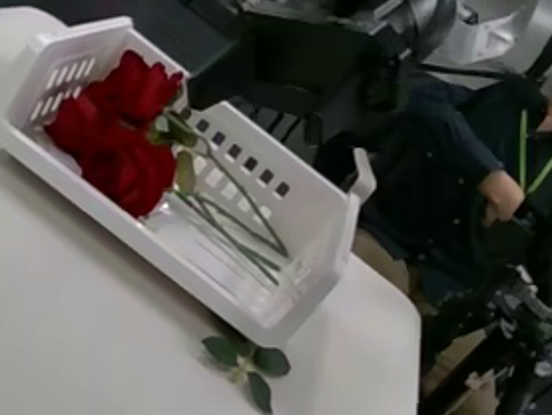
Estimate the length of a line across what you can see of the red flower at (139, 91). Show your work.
Physical size: about 7.7 cm
Edge pixels: (106, 76), (168, 105)
Size in the image = sqrt((168 - 106)^2 + (105 - 76)^2) = 68 px
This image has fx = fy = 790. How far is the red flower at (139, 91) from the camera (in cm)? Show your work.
Distance from the camera = focal length * physical size / size in the image = 790 * 7.7 / 68 = 89.5 cm
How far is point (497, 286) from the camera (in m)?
1.15
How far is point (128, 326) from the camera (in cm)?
67.8
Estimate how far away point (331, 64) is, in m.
0.47
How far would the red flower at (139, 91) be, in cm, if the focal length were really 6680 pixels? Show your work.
Distance from the camera = focal length * physical size / size in the image = 6680 * 7.7 / 68 = 756.4 cm
